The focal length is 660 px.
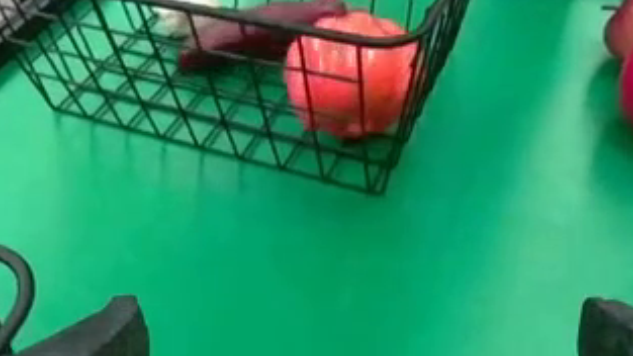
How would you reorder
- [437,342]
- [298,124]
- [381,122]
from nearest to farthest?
[437,342]
[381,122]
[298,124]

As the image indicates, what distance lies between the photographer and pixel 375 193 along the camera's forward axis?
38.0cm

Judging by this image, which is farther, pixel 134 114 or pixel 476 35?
pixel 476 35

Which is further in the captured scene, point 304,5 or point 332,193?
point 304,5

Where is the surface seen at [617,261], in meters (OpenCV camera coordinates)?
(0.157, 0.044, 0.341)

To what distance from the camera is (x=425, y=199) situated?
376 millimetres

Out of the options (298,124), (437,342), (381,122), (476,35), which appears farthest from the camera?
(476,35)

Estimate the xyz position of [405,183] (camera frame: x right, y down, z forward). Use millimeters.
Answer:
(52, 3, 386)

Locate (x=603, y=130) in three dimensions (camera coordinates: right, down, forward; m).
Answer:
(0.180, -0.029, 0.414)

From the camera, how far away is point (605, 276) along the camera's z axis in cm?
33.4

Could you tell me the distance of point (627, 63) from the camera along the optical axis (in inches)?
15.33

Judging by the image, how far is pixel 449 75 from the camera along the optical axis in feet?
1.505

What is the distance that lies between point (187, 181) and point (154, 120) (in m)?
0.064

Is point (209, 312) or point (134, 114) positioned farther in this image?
point (134, 114)

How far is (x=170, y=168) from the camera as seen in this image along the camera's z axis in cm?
39.9

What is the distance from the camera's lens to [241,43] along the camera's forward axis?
0.445m

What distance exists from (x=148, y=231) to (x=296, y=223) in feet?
0.271

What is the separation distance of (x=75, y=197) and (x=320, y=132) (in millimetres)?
154

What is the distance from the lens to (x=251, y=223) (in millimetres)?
366

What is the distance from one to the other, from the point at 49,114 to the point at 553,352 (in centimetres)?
34.5

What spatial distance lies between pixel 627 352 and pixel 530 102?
14.39 inches

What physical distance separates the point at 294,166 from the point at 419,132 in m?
0.084

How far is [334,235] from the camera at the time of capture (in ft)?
1.176
